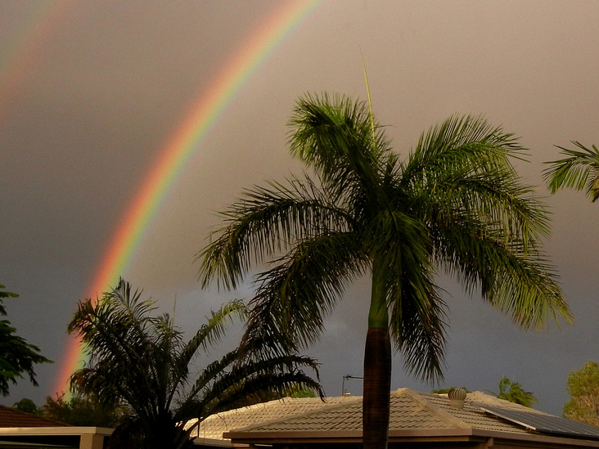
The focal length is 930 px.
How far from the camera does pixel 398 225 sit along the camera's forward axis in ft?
49.3

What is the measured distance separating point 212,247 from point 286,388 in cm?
641

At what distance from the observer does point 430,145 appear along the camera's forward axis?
16533mm

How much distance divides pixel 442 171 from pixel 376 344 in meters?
3.31

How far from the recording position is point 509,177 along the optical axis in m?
16.4

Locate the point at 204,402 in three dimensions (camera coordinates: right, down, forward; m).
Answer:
(-1.98, 3.76, 20.19)

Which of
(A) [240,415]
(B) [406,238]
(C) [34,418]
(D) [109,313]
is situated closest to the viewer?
(B) [406,238]

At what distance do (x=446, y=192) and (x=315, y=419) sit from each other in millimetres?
6798

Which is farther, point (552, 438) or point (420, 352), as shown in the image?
point (552, 438)

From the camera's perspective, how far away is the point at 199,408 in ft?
66.5

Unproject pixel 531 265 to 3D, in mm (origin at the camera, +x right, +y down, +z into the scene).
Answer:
(4094, 733, 16102)

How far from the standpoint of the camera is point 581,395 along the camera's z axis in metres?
66.6

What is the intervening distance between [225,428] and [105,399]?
7.51 metres

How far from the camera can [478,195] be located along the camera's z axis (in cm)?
1647

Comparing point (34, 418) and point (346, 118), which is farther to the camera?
point (34, 418)

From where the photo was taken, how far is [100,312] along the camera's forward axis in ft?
66.1

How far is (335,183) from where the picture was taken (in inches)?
654

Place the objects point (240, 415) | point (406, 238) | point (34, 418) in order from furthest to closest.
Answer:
point (34, 418) → point (240, 415) → point (406, 238)

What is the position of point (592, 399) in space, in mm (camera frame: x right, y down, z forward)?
(21282, 12808, 66388)

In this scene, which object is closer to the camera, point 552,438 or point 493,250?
point 493,250

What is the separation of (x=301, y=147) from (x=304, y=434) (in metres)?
6.37

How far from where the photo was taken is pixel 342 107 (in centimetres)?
1635

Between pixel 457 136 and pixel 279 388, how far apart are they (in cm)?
750
